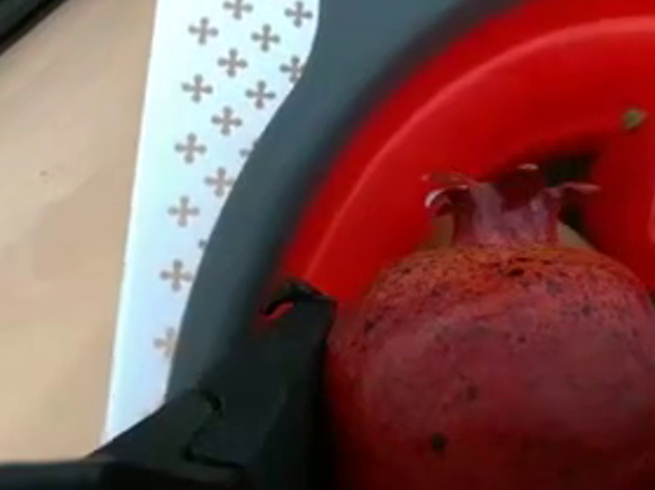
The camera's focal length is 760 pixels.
how far away is the dark red pomegranate at (x=501, y=388) from the camera in this shot
1: 15.4 centimeters
2: 62.1 centimeters
3: 30.9 centimeters
4: 7.6 centimeters
4
Range to the spot at (x=210, y=62)?
1: 6.3 centimeters
2: 11.1 centimeters
3: 19.7 centimeters
3
Find the distance between the spot at (x=43, y=198) and the camera.
1: 32.4 centimeters
2: 7.0 centimeters
3: 19.5 centimeters
4: 11.7 centimeters
1
Depth to the spot at (x=414, y=310), please.
1: 42.3 centimeters
2: 14.3 centimeters
3: 24.6 centimeters
4: 8.3 centimeters
4
Need depth of the spot at (x=287, y=247) from the camera.
1: 7.1 centimeters
2: 11.6 centimeters
2
What's the as-the-crow-flies distance from the dark red pomegranate at (x=501, y=388) to the spot at (x=414, y=310)?
1.3 centimeters
